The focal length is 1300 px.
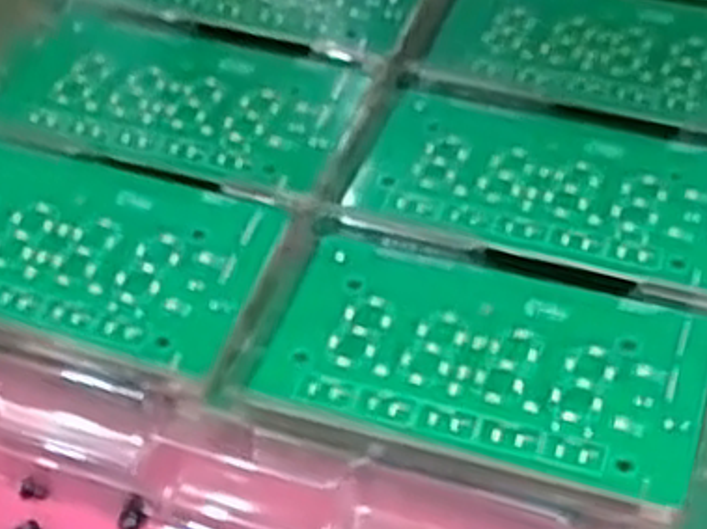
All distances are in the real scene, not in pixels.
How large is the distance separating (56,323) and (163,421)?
40 mm

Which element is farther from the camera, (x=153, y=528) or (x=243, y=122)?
(x=243, y=122)

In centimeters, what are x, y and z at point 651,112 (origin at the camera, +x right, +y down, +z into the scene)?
(8.9, -4.5, 39.2)

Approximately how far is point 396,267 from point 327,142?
0.055 metres

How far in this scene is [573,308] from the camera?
333 millimetres

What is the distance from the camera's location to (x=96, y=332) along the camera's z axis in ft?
1.080

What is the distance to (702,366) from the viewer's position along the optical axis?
0.318 m

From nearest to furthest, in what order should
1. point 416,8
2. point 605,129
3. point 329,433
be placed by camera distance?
1. point 329,433
2. point 605,129
3. point 416,8

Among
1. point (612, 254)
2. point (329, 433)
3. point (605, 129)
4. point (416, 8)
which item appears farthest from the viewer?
point (416, 8)

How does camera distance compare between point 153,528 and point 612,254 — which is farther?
point 612,254

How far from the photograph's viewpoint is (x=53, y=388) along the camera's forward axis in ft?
1.064

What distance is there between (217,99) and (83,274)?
81mm

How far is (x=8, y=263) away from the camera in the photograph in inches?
13.62

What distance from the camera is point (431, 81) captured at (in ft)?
1.325

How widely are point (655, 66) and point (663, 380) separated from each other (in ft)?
0.426

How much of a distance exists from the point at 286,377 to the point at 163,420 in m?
0.032

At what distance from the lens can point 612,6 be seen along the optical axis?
42.9 centimetres

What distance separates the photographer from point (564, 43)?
0.415 m

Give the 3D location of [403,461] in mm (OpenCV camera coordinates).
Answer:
(12, 46, 303)

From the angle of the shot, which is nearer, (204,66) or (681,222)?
(681,222)

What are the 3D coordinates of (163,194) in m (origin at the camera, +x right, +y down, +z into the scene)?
(-0.053, -0.019, 0.359)

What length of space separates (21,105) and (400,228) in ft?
0.419

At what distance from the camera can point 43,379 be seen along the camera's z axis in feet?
1.065
